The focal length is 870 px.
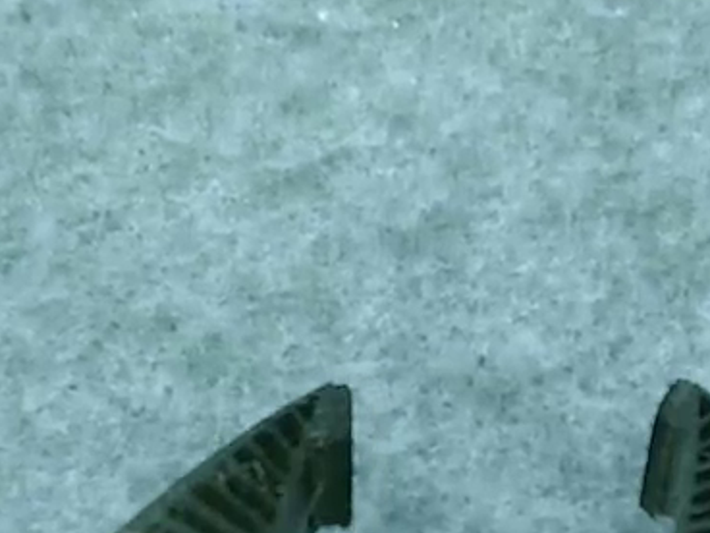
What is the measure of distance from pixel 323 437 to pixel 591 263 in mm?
54

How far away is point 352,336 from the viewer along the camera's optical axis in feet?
0.45

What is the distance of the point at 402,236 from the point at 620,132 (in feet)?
0.13

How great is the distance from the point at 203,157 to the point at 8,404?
50 mm

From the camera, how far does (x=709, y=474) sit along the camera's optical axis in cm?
10.1

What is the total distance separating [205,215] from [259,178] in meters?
0.01

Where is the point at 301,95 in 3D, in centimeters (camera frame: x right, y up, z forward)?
(-0.9, 2.8, 14.3)

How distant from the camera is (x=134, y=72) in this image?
0.15 meters

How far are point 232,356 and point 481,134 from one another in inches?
2.10

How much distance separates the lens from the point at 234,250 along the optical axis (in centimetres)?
14.2

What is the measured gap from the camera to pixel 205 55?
147mm

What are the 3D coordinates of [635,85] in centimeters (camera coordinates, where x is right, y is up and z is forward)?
(4.5, 2.9, 13.5)

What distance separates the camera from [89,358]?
14.4cm

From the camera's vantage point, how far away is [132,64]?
14.8 cm

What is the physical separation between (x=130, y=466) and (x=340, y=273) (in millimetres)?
45

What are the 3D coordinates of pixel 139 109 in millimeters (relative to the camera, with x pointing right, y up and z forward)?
(-36, 26, 147)

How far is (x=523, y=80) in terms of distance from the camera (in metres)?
0.14

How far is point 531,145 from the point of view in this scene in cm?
13.7
